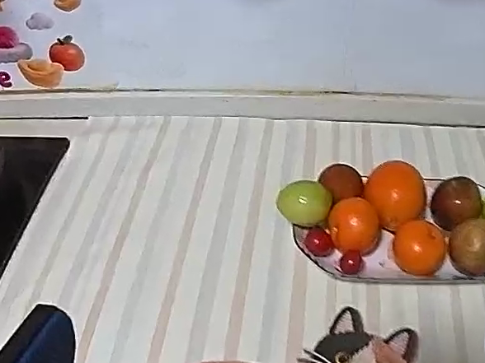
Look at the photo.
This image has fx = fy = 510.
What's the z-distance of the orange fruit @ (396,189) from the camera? about 56.6 cm
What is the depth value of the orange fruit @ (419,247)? about 52.7 cm
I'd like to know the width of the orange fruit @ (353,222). about 5.7 cm
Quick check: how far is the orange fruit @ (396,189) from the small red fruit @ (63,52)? about 54.7 cm
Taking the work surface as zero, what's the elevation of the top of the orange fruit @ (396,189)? about 8.0 cm
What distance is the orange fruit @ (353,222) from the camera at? about 54.8 cm
